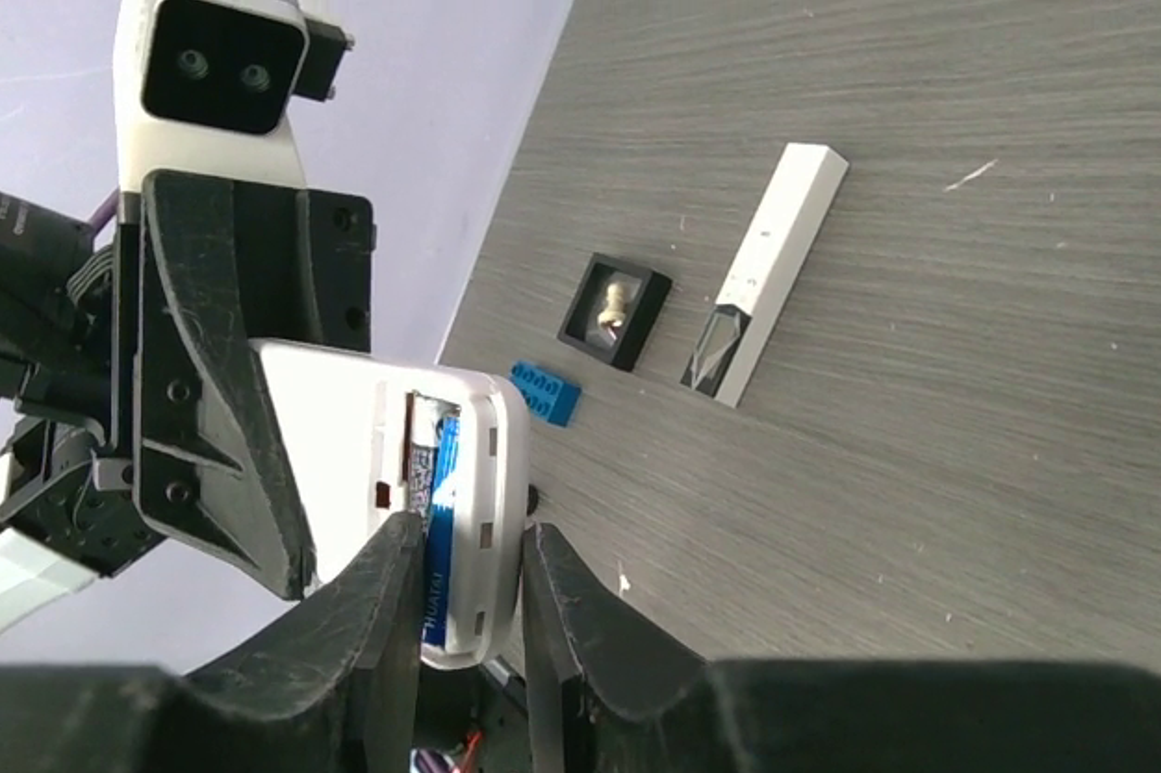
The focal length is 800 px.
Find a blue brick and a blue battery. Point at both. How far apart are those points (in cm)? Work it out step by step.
Blue brick: at (548, 392), depth: about 58.6 cm
Blue battery: at (444, 481), depth: about 14.2 cm
Offset in the image plane: about 6.8 cm
Depth offset = 58.6 - 14.2 = 44.4 cm
Distance = sqrt(offset in the image plane^2 + depth offset^2) = sqrt(6.8^2 + 44.4^2) = 44.9 cm
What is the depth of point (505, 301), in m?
0.695
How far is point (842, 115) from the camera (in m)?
0.459
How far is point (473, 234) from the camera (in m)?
0.785
